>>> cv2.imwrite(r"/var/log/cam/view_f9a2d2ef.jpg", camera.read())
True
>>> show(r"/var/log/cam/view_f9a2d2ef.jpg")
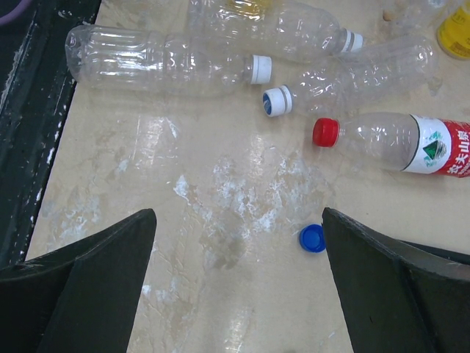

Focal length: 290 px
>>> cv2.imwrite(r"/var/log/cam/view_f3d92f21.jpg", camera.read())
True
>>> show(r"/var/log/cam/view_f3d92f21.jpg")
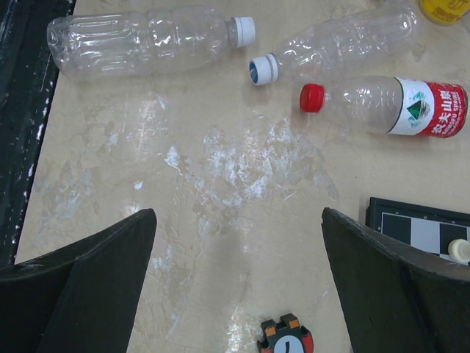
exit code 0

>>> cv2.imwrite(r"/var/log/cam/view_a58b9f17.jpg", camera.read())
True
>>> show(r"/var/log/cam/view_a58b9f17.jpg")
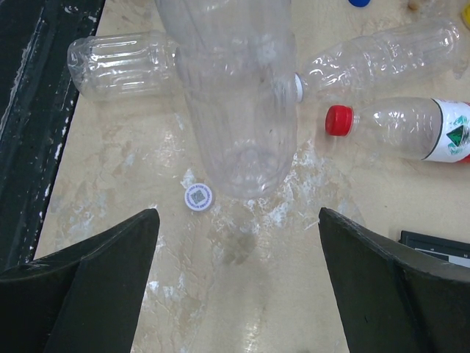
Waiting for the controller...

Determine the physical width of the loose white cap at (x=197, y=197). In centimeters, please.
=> About 3 centimeters.
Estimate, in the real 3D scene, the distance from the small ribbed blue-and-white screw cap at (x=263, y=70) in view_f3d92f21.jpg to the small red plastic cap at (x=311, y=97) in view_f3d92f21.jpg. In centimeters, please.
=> Roughly 6 centimeters in a straight line.
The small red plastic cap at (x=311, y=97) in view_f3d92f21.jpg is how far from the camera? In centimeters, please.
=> 32 centimeters, roughly.
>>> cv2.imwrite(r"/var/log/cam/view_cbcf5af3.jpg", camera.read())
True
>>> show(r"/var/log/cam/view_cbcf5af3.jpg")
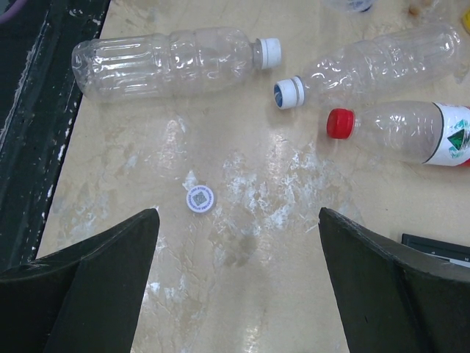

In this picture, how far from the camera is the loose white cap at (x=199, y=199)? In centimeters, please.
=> Maybe 30 centimeters.
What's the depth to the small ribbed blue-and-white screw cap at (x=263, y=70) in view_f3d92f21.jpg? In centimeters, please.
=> Depth: 32 centimeters.
